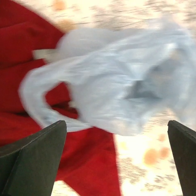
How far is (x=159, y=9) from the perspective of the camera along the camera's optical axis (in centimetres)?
38.3

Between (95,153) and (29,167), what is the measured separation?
0.232 m

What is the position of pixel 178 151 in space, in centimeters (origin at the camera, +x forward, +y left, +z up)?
(11.6, -5.6, -3.7)

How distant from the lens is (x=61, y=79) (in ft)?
0.769

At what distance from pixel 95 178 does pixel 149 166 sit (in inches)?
5.22

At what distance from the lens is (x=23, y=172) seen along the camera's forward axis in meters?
0.087

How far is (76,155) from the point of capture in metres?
0.299

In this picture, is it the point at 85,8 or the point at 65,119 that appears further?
the point at 85,8

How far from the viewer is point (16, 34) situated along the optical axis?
244 millimetres

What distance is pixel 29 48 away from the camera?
0.879ft

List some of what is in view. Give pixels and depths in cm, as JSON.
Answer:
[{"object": "bag", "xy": [130, 81], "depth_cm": 22.8}]

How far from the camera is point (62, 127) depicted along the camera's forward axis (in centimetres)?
14.1

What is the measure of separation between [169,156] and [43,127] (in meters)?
0.300

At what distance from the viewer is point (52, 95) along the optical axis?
27.2 centimetres

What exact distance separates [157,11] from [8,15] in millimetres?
295

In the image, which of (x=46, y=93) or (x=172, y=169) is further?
(x=172, y=169)

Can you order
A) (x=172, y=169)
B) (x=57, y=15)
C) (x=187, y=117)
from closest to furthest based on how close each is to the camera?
(x=187, y=117) < (x=57, y=15) < (x=172, y=169)

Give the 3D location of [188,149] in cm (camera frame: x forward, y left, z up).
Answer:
(10.0, -5.5, -3.1)
